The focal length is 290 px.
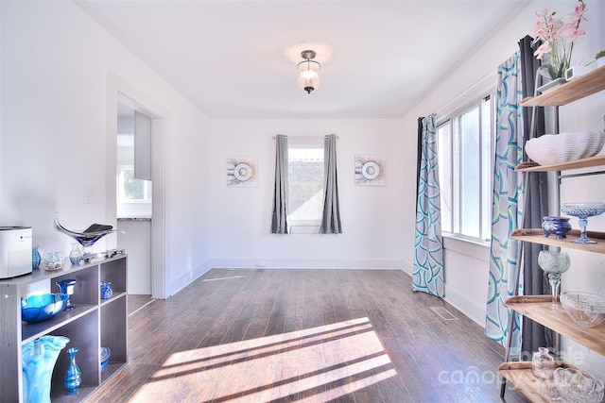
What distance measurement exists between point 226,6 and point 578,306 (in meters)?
2.76

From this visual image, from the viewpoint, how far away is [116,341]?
2049mm

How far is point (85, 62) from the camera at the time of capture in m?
2.15

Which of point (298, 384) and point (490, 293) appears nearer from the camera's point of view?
point (298, 384)

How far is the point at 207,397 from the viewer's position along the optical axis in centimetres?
170

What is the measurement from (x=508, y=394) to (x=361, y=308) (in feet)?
4.96

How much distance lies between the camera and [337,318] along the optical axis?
286cm

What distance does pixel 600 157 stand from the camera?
121 centimetres

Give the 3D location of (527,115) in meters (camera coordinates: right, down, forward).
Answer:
(1.47, -0.56, 1.92)

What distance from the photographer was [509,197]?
6.92ft

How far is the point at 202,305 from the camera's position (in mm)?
3229

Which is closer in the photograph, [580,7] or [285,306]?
[580,7]

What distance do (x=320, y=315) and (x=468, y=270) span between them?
1562mm

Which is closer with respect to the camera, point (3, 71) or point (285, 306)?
point (3, 71)

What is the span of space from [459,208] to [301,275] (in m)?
2.40

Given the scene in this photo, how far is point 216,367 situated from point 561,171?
102 inches

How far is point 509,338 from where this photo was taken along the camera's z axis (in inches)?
69.1

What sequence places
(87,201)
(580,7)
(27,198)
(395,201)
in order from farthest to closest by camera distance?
(395,201), (87,201), (27,198), (580,7)

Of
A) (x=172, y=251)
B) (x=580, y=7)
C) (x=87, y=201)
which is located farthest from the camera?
(x=172, y=251)

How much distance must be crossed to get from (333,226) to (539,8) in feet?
11.6

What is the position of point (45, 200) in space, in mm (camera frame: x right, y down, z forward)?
(-1594, -6, 1824)

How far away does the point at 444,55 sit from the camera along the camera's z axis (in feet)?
9.20

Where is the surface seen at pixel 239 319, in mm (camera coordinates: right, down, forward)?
(-610, 1146, 2848)
